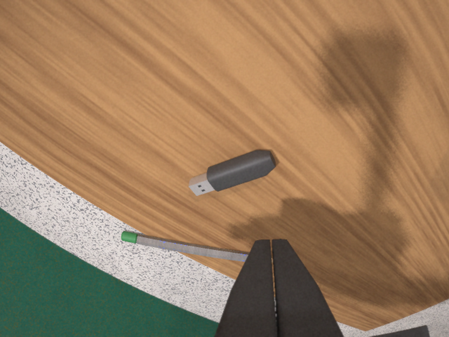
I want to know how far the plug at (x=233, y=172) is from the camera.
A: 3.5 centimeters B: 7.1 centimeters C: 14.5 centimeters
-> C
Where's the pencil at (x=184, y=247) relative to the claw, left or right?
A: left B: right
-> A
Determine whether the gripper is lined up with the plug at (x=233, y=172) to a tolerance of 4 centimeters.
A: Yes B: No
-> A
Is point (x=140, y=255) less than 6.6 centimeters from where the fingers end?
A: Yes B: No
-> B
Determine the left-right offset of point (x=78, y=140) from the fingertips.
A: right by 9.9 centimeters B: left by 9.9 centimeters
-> B
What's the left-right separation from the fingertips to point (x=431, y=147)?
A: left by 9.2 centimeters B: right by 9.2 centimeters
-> B
